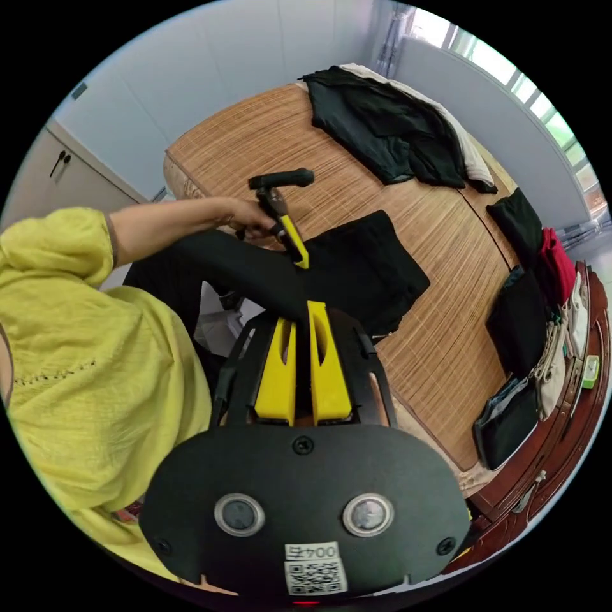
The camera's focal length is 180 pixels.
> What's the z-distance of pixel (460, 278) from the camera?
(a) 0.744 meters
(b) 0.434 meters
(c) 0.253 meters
b
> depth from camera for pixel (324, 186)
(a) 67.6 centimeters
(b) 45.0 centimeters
b
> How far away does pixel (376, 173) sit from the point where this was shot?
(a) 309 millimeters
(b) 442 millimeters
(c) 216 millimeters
b
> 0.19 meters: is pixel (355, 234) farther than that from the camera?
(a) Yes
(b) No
a
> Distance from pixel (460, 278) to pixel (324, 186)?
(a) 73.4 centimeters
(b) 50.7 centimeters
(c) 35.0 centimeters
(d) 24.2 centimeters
b
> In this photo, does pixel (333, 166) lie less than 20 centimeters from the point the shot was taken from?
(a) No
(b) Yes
a
